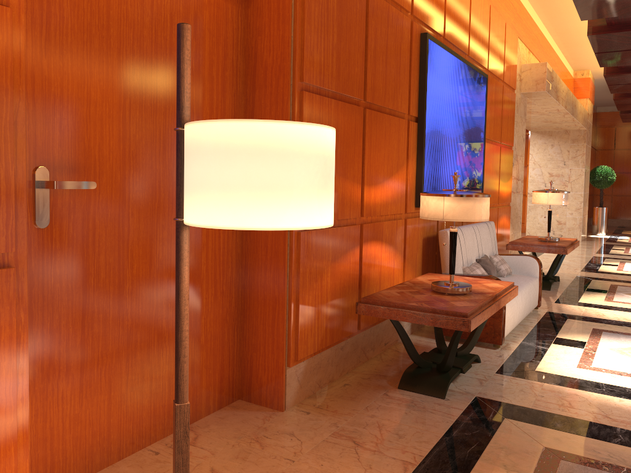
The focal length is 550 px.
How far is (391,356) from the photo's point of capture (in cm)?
420

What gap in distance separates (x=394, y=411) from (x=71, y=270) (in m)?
1.96

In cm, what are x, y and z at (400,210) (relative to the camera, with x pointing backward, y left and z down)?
(-436, -68, -3)

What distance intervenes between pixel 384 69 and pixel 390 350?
2171mm

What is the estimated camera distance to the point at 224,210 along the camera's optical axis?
963 mm

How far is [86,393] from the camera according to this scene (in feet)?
7.86

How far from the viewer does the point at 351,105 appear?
3569 millimetres

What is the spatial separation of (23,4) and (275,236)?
1.75m

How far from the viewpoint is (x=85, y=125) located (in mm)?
2328

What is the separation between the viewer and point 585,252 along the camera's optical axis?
36.5 ft

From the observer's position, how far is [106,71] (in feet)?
7.88

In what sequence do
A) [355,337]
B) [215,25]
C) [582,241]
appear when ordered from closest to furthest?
[215,25] < [355,337] < [582,241]

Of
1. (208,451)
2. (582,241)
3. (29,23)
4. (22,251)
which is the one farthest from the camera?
(582,241)

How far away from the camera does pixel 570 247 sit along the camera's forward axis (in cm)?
691

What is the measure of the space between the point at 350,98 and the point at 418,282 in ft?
4.68

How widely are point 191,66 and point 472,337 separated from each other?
8.77 feet

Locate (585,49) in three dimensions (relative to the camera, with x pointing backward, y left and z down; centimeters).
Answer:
(-1130, -558, -342)

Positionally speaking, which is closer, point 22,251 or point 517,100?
point 22,251

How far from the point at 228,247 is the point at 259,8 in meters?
1.38

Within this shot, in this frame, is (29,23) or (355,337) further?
(355,337)

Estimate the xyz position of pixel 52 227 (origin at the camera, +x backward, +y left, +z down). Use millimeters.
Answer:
(-2221, 1069, 52)

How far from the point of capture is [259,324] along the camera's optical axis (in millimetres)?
3211
